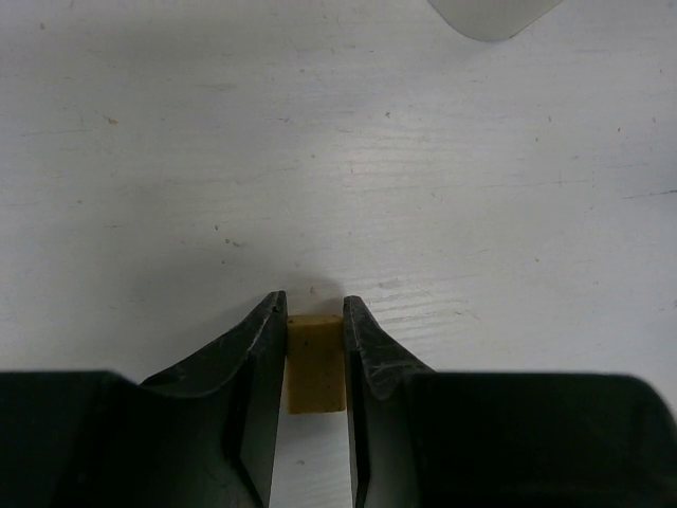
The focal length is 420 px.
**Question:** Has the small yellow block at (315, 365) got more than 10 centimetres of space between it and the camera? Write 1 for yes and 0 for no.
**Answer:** 1

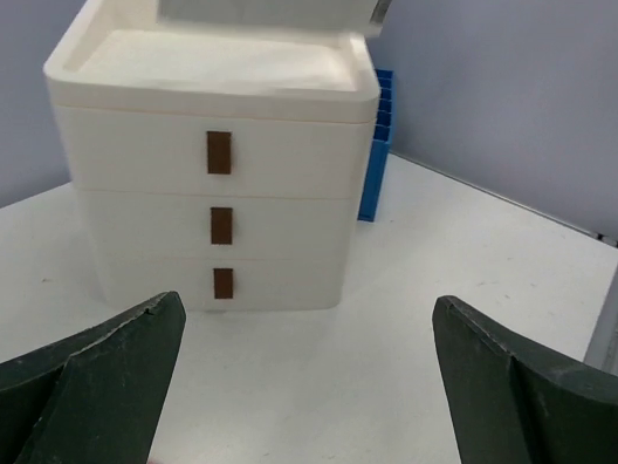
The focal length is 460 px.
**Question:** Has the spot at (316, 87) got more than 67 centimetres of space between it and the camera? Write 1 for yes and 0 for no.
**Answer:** 0

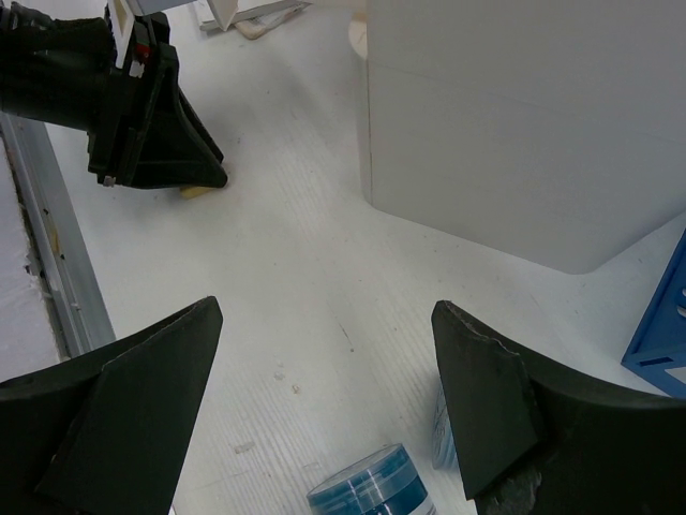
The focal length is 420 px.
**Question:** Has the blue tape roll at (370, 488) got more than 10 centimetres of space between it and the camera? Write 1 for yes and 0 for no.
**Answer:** 1

